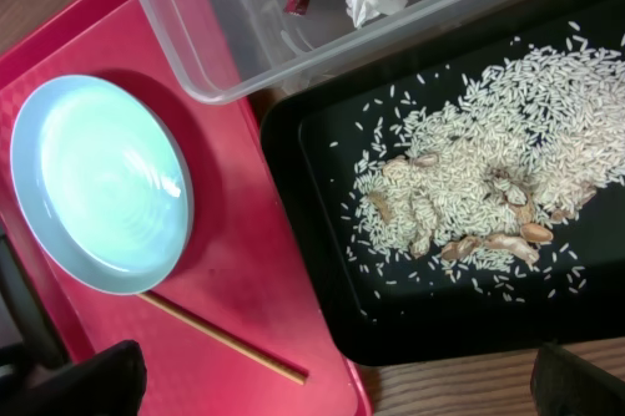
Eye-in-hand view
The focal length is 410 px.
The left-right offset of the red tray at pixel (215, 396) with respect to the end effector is 11.8 cm left.
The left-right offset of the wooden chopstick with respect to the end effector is 12.6 cm left.
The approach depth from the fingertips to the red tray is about 20.3 cm.
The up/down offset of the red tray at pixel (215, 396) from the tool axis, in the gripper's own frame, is 24.7 cm down.
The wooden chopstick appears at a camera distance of 36.0 cm.
